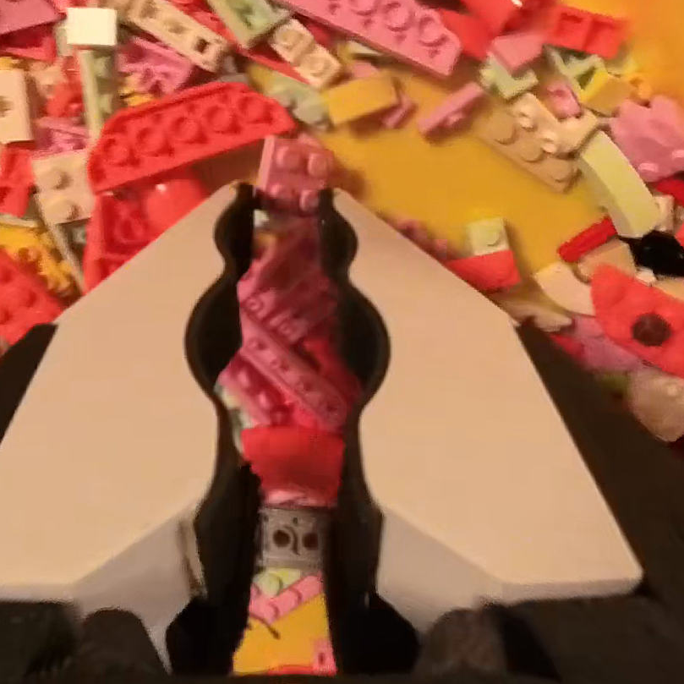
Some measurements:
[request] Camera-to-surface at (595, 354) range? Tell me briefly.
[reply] About 17.3 cm.
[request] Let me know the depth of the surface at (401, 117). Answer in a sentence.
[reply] It's roughly 15.8 cm from the lens.
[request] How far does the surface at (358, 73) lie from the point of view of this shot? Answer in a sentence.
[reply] I'd estimate 15.3 cm.
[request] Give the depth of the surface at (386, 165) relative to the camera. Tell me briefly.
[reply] Estimated at 16.3 cm.
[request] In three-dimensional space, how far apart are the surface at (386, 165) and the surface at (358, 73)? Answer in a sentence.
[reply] That's roughly 2.3 cm.
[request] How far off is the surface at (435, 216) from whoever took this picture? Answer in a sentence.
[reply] The camera is 16.6 cm from the surface at (435, 216).
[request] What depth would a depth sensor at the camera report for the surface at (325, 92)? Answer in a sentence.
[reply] It's roughly 14.9 cm from the lens.
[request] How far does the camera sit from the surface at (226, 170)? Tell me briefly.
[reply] Maybe 16.1 cm.
